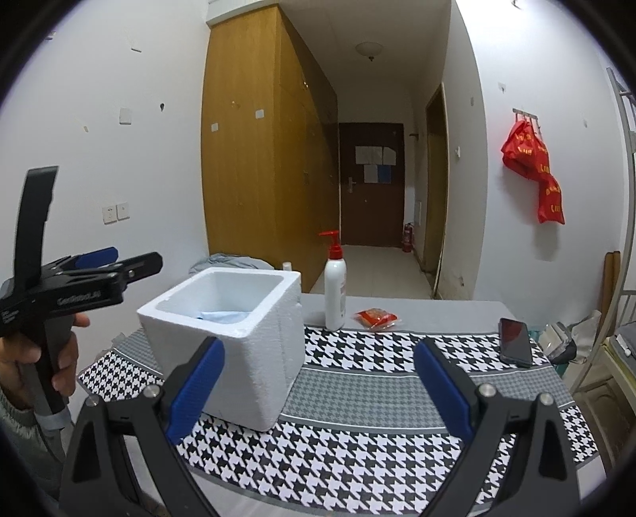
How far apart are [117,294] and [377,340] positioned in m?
0.43

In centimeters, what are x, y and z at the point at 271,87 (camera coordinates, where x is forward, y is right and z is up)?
(122.3, -30.1, 118.1)

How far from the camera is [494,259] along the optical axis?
45.90 inches

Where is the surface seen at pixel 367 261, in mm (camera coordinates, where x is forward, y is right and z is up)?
(3259, 670, 120)

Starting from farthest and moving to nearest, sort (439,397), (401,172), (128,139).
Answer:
(401,172) → (128,139) → (439,397)

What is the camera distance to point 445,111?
1565mm

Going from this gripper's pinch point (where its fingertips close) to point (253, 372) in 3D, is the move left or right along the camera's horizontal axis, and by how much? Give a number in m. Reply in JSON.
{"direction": "left", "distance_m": 0.066}

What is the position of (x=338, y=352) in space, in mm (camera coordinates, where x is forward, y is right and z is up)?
(430, 38, -149)

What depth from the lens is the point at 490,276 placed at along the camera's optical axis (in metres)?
1.20

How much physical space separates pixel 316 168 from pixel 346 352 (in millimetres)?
2293

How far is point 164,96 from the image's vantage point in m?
0.99

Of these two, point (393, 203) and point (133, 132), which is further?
point (393, 203)

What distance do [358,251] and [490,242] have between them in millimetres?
2606

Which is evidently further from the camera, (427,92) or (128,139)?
(427,92)

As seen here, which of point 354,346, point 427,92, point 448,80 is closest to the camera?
point 354,346

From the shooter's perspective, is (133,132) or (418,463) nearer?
(418,463)

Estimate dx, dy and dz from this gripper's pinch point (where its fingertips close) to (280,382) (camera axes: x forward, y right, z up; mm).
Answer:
(162, -50, -108)

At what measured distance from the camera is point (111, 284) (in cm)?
11.2

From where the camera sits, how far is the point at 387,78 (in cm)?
250.7

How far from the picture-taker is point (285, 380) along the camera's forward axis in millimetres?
309

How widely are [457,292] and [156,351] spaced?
1817 mm

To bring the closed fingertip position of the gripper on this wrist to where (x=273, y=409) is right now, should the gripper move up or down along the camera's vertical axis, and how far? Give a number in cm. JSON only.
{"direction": "down", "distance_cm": 13.9}

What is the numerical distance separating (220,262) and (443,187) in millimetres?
2406

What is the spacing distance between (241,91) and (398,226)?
3149 mm

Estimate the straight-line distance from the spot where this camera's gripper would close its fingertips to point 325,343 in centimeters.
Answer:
34.2

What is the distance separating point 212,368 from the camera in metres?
0.10

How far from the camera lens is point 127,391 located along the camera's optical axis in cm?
29.0
